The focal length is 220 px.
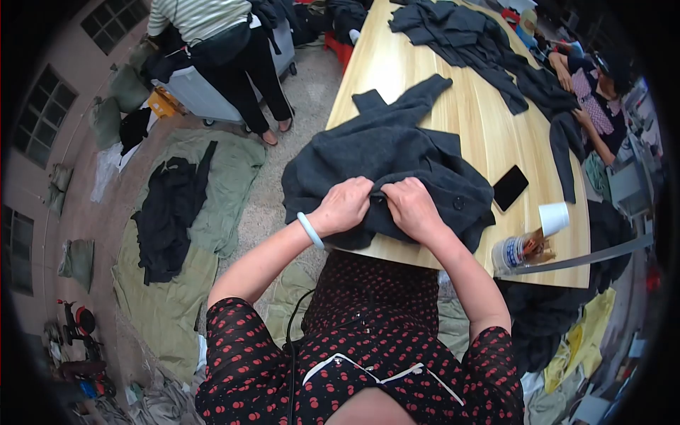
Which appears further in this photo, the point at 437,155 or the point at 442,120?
the point at 442,120

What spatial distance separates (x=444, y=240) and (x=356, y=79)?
558 mm

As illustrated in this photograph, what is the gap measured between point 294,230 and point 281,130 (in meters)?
1.267

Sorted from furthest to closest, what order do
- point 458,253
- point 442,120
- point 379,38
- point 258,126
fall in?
point 258,126 > point 379,38 > point 442,120 > point 458,253

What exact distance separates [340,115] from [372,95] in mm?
114

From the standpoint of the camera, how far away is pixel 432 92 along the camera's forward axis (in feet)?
1.658

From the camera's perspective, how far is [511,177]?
0.444 meters

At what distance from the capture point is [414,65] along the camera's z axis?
0.587 metres

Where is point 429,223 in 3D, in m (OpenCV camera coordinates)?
(0.138, 0.008, 0.311)

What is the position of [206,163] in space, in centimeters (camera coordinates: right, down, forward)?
(-97.8, -40.4, 138.7)

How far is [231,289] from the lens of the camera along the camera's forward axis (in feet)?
0.876

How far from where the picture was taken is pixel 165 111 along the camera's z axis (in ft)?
5.316

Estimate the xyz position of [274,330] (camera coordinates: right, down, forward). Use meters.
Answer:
(-0.336, 0.594, 1.008)

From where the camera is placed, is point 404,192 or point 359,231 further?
point 359,231

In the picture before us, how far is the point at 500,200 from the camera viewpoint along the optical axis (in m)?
0.439

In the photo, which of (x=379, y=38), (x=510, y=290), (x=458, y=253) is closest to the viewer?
(x=458, y=253)

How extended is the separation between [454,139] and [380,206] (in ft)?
0.945

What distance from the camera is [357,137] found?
419mm

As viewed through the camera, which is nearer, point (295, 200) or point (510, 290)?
point (295, 200)

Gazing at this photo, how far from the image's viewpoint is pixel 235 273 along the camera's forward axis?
280mm

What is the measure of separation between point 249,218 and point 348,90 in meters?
0.970

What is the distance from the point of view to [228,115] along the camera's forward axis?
120.3 cm

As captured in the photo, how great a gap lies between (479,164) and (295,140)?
1.171 metres
